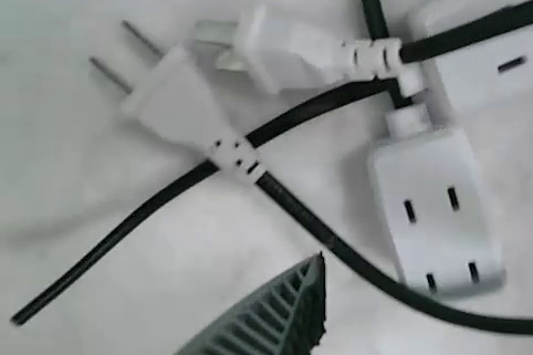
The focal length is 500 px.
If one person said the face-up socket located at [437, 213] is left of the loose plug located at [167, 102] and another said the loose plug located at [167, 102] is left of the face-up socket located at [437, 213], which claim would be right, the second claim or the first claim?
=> the second claim
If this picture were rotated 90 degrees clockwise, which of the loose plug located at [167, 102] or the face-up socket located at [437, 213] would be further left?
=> the face-up socket
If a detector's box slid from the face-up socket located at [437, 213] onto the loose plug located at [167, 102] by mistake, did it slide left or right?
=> left
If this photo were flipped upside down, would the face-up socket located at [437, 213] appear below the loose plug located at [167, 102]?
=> no
